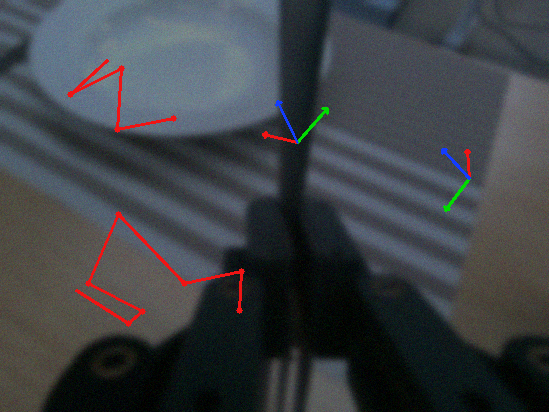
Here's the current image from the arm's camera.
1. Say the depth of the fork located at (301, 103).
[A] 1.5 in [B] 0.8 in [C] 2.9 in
[C]
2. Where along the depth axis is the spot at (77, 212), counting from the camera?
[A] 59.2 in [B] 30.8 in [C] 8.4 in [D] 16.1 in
[C]
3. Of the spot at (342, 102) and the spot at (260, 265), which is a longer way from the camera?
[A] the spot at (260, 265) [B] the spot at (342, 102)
[B]
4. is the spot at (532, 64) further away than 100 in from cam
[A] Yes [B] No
[B]
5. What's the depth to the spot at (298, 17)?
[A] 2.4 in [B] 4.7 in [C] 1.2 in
[A]
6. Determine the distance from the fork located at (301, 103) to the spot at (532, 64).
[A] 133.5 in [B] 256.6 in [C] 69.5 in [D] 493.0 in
[C]
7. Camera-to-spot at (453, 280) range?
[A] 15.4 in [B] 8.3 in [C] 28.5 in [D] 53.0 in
[B]
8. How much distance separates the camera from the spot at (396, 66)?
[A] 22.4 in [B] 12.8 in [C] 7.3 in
[B]
